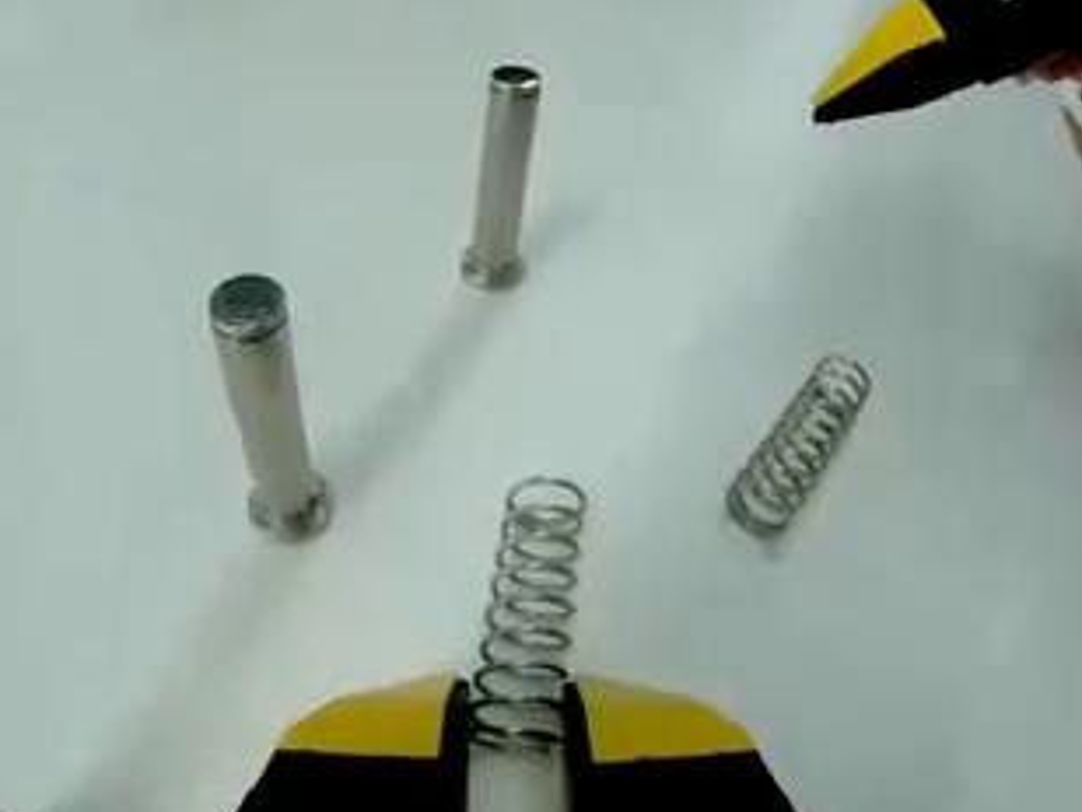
Question: Seen from the camera, does reaching the fitted spring at [541, 540] from its right put the hand between the metal pin at [292, 505] and the fitted spring at [541, 540]?
Answer: no

Question: If the picture were rotated 90 degrees clockwise, would the metal pin at [292, 505] appear below or above the fitted spring at [541, 540]?
Answer: above

